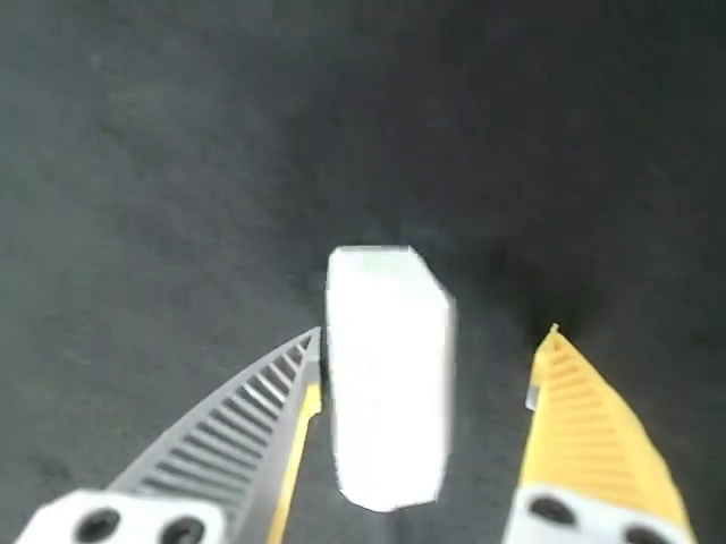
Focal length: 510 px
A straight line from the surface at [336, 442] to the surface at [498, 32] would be 10.5 cm long.
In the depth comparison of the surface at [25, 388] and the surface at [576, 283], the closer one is the surface at [576, 283].
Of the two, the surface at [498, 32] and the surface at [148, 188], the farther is the surface at [148, 188].
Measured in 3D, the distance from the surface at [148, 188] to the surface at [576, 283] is 10.3 cm.
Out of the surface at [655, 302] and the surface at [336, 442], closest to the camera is the surface at [655, 302].
